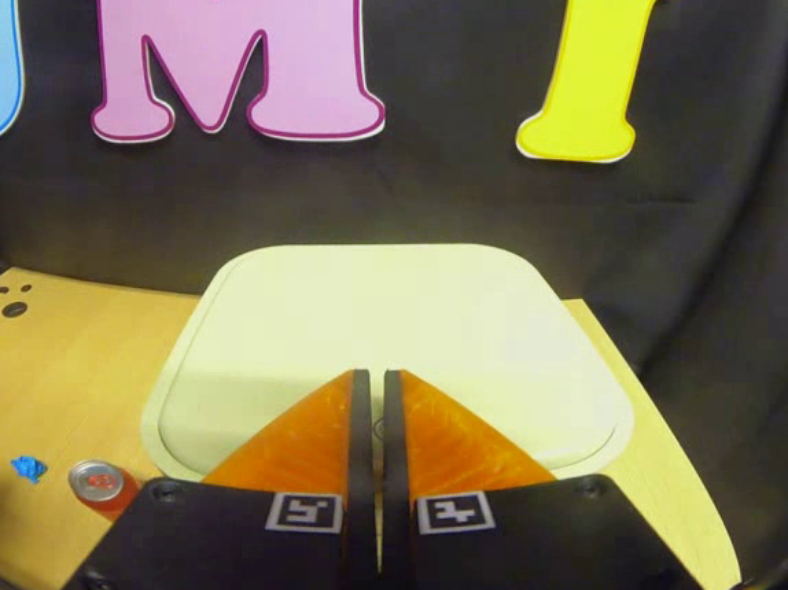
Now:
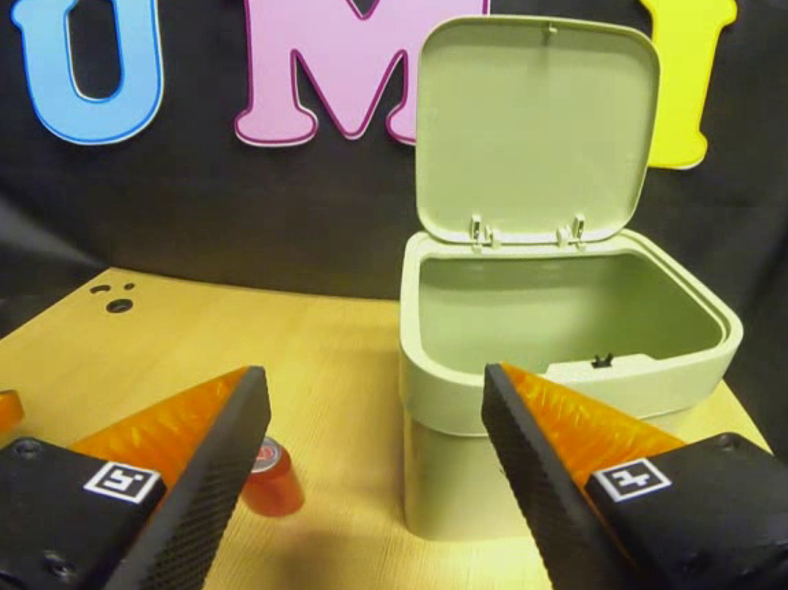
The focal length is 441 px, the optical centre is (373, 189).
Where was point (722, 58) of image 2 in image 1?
[655, 36]
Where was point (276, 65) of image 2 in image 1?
[128, 53]
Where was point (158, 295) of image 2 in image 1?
[51, 297]
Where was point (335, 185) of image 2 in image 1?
[205, 183]
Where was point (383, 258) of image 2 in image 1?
hidden
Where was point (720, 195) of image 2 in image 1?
[651, 193]
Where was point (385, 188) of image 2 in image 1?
[257, 185]
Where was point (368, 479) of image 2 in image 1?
hidden
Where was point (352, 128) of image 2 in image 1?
[210, 121]
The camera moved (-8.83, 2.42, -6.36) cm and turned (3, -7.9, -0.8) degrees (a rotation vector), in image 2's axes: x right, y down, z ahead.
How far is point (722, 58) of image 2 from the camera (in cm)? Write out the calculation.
Match in image 1: (655, 36)
Lens distortion: too large to triangulate
Estimated depth ~ 42.5 cm
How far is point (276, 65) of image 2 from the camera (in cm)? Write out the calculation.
Match in image 1: (128, 53)
Lens distortion: too large to triangulate
Estimated depth ~ 52.4 cm
